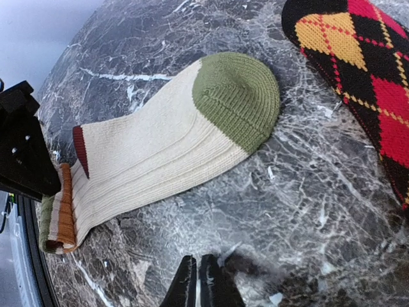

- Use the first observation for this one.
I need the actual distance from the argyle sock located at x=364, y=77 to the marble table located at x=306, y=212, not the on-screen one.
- Going straight from the argyle sock located at x=364, y=77 to the marble table located at x=306, y=212 covers 67 millimetres.
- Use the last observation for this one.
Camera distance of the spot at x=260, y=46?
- The spot at x=260, y=46 has a depth from the camera of 125 millimetres.
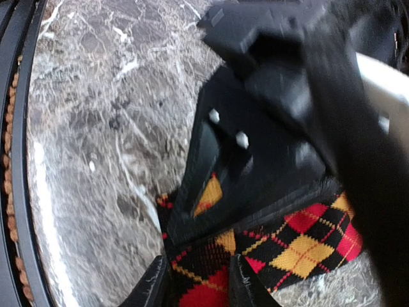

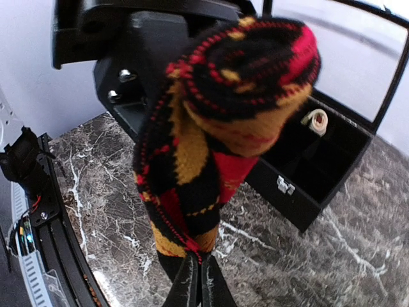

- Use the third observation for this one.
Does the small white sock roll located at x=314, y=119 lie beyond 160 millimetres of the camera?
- yep
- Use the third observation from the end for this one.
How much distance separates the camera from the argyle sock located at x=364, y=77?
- From where the picture was taken, the argyle sock located at x=364, y=77 is about 76 millimetres away.
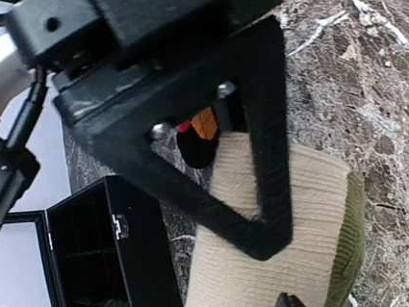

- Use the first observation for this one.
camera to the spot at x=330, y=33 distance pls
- In camera coordinates, the spot at x=330, y=33 has a depth of 86 millimetres.
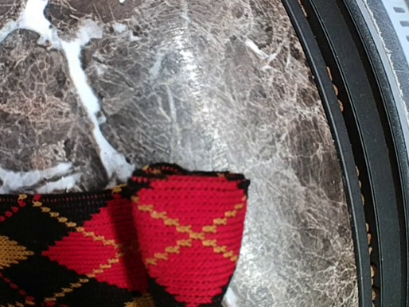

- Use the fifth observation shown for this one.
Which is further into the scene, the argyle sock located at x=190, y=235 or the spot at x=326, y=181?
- In terms of distance to the camera, between the argyle sock located at x=190, y=235 and the spot at x=326, y=181 the larger belongs to the spot at x=326, y=181.
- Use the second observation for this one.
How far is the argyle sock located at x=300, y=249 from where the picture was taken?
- The camera sees the argyle sock located at x=300, y=249 at a depth of 131 millimetres.
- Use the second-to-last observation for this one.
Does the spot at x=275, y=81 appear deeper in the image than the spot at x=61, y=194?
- nope
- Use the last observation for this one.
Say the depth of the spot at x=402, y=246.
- Measured from the camera, the spot at x=402, y=246 is 133 millimetres away.
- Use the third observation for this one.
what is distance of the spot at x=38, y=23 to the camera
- The spot at x=38, y=23 sits 366 millimetres from the camera.
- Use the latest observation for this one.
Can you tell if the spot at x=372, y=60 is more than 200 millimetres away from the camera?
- nope
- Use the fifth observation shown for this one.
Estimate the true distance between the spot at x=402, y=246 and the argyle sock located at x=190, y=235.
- Between the spot at x=402, y=246 and the argyle sock located at x=190, y=235, the distance is 149 millimetres.
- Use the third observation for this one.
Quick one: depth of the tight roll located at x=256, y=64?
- The distance from the camera to the tight roll located at x=256, y=64 is 39 millimetres.
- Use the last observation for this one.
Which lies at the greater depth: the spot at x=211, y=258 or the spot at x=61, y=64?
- Seen from the camera, of the spot at x=211, y=258 and the spot at x=61, y=64 the further one is the spot at x=61, y=64.
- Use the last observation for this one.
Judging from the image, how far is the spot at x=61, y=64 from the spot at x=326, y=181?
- The spot at x=61, y=64 and the spot at x=326, y=181 are 121 millimetres apart.
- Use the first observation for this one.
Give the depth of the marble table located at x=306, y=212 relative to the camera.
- Relative to the camera, the marble table located at x=306, y=212 sits at a depth of 83 millimetres.
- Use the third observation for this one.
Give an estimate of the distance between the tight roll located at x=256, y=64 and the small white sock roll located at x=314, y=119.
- The segment joining the tight roll located at x=256, y=64 and the small white sock roll located at x=314, y=119 has a length of 411 millimetres.
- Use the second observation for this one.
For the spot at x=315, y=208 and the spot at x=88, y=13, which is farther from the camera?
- Seen from the camera, of the spot at x=315, y=208 and the spot at x=88, y=13 the further one is the spot at x=88, y=13.
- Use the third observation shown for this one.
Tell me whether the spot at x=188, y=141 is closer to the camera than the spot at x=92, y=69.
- yep
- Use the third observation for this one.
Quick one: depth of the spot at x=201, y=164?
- The camera depth at the spot at x=201, y=164 is 68 millimetres.
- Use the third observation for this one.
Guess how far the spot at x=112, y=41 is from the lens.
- From the look of it, the spot at x=112, y=41 is 74 millimetres from the camera.
